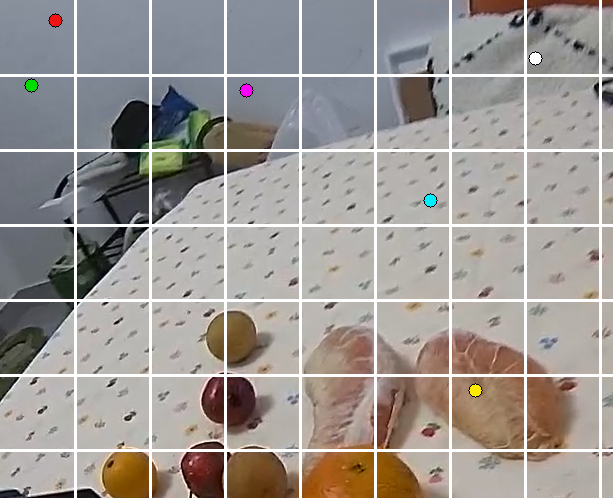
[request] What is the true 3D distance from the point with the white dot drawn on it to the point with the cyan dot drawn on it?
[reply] 0.48 metres.
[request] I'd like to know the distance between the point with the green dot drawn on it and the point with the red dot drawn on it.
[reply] 0.27 metres.
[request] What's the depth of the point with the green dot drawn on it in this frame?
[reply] 2.19 metres.
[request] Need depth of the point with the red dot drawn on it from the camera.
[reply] 2.02 metres.
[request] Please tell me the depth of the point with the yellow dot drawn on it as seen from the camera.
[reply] 0.25 metres.
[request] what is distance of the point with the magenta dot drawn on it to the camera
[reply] 1.95 metres.
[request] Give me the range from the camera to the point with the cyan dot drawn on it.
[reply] 0.43 metres.
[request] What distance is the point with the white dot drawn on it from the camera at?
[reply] 0.81 metres.
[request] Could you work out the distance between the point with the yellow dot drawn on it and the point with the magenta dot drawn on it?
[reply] 1.80 metres.
